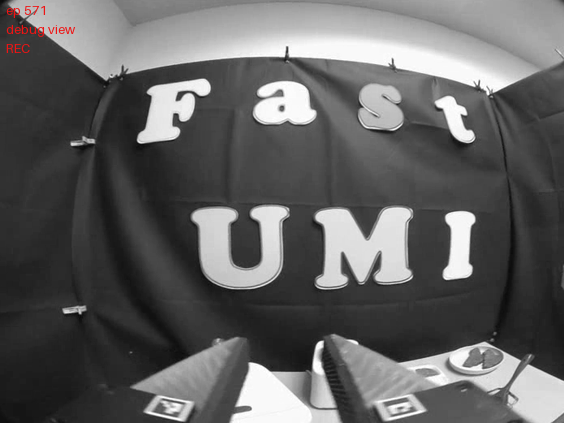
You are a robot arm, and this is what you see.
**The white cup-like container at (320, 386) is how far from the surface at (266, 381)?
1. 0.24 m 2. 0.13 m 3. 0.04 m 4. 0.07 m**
2. 0.13 m

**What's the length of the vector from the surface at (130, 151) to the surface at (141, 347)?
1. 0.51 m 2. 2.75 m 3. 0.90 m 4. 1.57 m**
3. 0.90 m

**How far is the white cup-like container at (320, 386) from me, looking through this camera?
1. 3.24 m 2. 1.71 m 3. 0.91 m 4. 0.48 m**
4. 0.48 m

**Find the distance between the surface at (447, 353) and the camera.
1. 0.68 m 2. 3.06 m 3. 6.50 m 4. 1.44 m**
1. 0.68 m

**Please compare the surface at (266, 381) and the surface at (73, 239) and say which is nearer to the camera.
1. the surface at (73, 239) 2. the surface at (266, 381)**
2. the surface at (266, 381)

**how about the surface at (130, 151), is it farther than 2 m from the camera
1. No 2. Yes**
1. No

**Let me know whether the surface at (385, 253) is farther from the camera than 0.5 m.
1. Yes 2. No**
1. Yes

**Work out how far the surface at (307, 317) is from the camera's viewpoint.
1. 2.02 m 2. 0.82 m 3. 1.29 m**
2. 0.82 m

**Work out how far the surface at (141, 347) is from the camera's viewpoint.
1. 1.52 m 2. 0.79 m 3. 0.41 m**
2. 0.79 m

